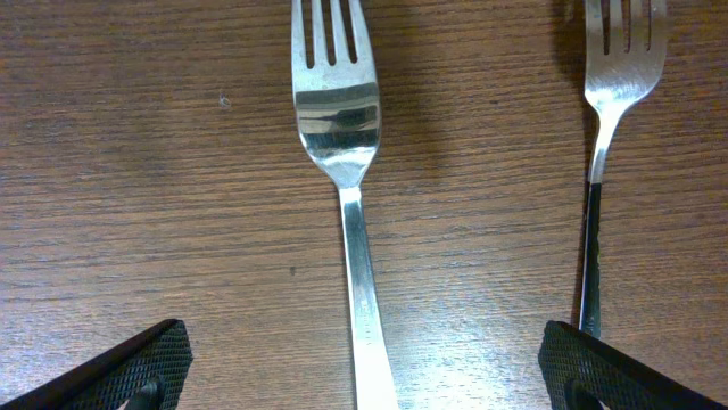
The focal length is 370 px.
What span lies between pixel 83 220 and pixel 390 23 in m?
0.13

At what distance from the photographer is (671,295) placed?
15.0 centimetres

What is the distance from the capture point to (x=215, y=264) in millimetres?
139

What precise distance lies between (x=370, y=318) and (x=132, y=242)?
3.71 inches

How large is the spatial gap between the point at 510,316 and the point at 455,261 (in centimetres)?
3.4

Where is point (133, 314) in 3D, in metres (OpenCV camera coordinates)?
(-0.088, 0.043, 0.142)

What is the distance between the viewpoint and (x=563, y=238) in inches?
5.61

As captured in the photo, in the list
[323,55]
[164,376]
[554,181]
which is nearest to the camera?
[164,376]

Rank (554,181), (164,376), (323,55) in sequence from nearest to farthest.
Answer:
1. (164,376)
2. (323,55)
3. (554,181)

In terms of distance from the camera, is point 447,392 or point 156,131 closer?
point 156,131

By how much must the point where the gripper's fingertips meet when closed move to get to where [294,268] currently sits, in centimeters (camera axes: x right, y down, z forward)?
(-2.5, -1.0, 4.6)

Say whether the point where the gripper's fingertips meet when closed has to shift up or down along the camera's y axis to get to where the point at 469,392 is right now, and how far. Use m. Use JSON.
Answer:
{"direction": "down", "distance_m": 0.045}

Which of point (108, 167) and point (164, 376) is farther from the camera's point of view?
point (108, 167)

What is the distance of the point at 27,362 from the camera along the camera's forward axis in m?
0.14

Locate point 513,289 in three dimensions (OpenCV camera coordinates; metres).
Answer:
(0.061, 0.034, 0.146)

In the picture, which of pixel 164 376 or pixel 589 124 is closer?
pixel 164 376

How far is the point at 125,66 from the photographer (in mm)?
124

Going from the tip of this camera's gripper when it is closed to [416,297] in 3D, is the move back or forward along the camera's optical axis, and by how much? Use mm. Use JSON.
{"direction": "forward", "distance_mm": 50}

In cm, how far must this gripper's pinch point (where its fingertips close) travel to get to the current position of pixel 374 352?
6.0

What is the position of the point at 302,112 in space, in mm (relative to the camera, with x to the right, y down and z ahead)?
(-18, -28, 114)

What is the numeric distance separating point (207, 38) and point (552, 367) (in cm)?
14.1

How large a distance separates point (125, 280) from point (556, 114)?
172mm

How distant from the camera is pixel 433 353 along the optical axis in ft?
0.49

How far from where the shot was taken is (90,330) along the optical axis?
14.3 centimetres

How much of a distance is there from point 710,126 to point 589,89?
57 mm

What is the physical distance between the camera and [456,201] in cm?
13.8

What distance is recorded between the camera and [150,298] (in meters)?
0.14
